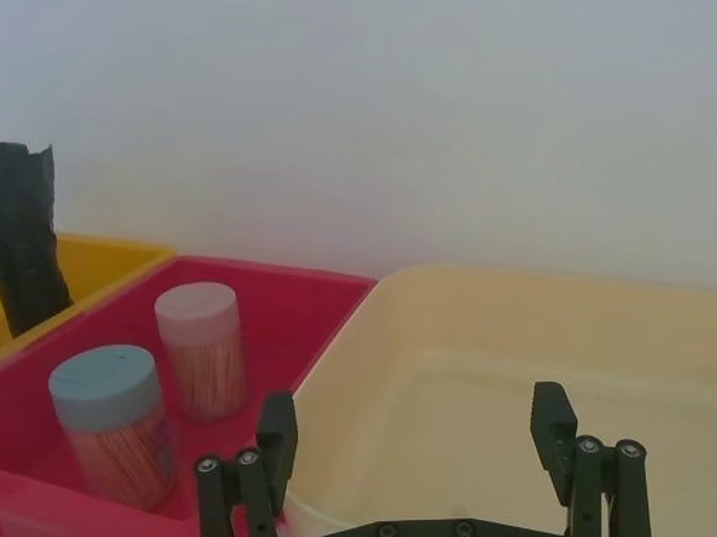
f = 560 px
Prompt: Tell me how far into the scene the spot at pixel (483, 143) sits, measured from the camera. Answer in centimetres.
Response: Somewhere near 37.3 centimetres.

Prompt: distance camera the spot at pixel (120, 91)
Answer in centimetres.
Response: It's about 45.8 centimetres away.

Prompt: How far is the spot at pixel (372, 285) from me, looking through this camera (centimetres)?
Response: Depth: 40.0 centimetres.

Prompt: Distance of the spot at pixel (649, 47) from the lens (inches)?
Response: About 12.3 inches.

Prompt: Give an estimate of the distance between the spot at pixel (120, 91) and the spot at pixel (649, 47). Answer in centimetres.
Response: ~38.1 centimetres

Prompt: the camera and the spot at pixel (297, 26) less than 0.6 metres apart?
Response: Yes.

